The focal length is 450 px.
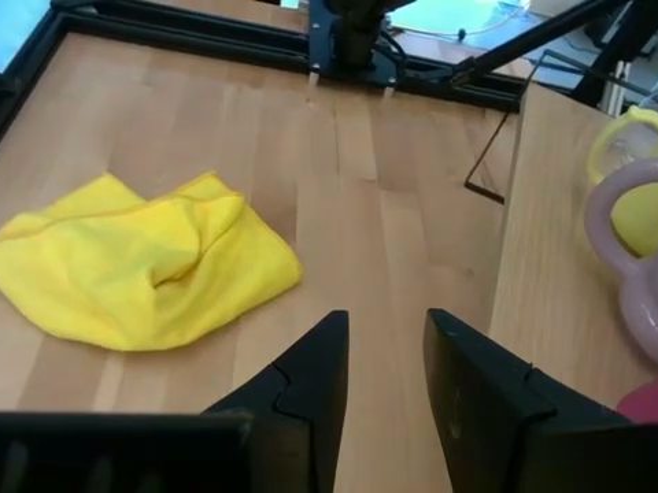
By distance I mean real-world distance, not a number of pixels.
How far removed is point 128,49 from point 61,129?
0.168 metres

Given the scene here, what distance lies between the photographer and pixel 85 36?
22.54 inches

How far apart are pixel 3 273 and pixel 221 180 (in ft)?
0.675

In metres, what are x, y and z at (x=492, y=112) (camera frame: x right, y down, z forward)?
(0.250, -0.204, 0.667)

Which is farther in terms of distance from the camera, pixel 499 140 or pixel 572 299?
pixel 499 140

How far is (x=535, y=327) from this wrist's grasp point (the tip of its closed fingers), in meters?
0.184

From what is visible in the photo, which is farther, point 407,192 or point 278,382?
point 407,192

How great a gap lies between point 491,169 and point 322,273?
0.299 meters

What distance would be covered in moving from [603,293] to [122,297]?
33.0 cm

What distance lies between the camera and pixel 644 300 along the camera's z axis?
0.816 ft

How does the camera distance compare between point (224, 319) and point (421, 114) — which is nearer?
point (224, 319)

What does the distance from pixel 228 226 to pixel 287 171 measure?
114 mm

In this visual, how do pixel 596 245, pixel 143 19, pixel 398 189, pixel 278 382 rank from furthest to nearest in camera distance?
pixel 143 19 > pixel 398 189 > pixel 596 245 > pixel 278 382

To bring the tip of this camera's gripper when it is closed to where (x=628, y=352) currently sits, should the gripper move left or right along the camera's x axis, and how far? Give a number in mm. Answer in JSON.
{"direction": "right", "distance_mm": 166}

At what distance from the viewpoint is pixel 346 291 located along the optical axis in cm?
42.1

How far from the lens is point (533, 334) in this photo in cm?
25.2

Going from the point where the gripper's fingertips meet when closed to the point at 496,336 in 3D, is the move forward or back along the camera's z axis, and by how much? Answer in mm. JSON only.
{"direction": "forward", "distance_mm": 139}

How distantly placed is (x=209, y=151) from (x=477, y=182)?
0.328 meters

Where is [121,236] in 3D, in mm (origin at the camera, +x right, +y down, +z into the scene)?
(-174, -9, 380)

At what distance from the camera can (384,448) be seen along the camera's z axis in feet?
1.120

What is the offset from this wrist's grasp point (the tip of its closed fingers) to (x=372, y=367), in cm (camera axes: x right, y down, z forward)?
(2.3, 8.4, 27.1)

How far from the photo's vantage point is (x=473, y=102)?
663mm

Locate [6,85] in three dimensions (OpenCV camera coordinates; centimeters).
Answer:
(-32.2, -16.1, 45.5)

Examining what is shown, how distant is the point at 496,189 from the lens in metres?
0.558

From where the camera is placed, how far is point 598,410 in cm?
5.8

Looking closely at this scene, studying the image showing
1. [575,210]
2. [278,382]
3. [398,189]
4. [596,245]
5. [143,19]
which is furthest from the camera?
[143,19]

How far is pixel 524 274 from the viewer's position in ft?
0.917
